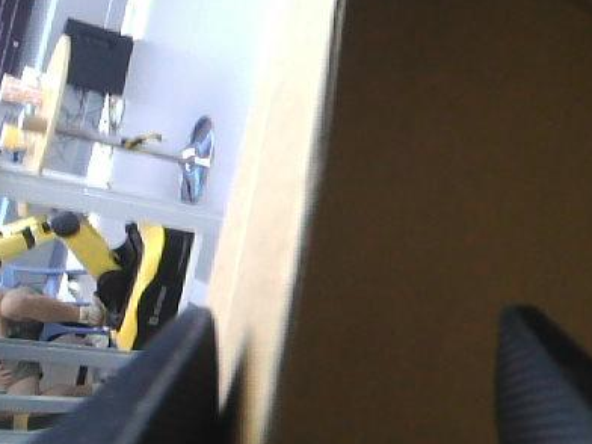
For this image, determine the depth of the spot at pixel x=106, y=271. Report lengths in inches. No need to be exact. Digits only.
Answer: 110
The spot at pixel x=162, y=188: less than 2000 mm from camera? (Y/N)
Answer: N
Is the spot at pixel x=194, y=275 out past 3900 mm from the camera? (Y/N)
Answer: N
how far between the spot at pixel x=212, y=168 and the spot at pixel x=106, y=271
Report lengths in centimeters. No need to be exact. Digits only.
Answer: 58
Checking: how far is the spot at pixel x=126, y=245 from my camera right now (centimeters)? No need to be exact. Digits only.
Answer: 274
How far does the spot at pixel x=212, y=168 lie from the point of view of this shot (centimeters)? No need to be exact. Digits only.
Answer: 257
